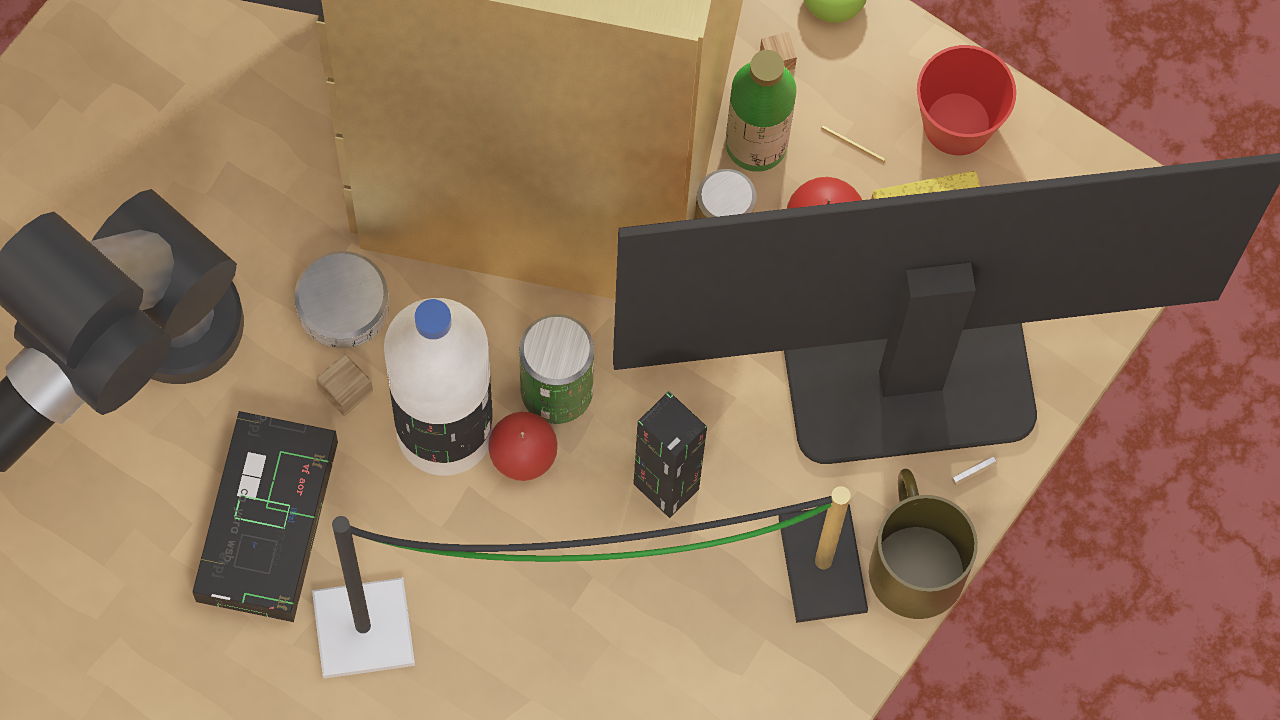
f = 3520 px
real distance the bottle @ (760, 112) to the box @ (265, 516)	0.57 meters
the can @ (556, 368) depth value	3.08 meters
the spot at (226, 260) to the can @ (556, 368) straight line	0.30 meters
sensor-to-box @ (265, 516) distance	3.12 meters
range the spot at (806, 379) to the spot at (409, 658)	0.44 meters
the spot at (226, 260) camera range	3.04 meters
